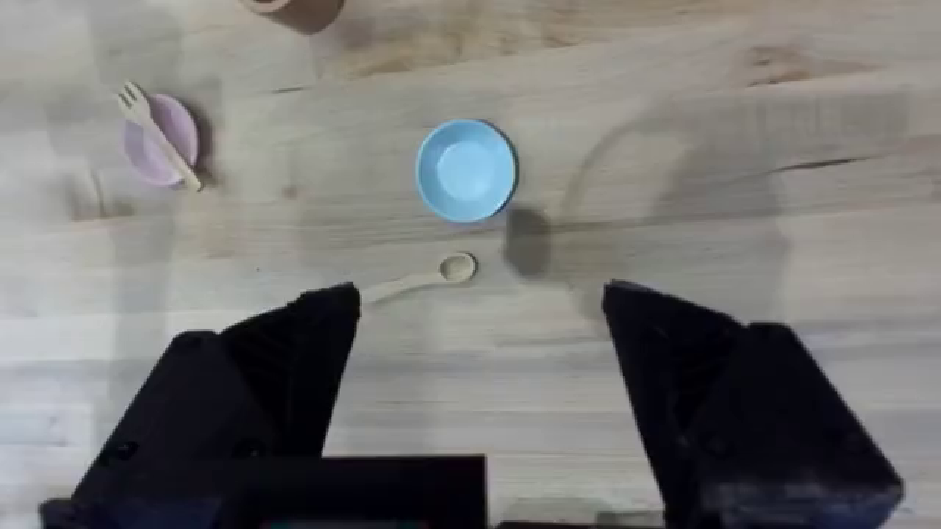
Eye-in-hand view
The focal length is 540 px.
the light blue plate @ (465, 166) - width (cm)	7.8
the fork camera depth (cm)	46.4
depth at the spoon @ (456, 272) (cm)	43.8
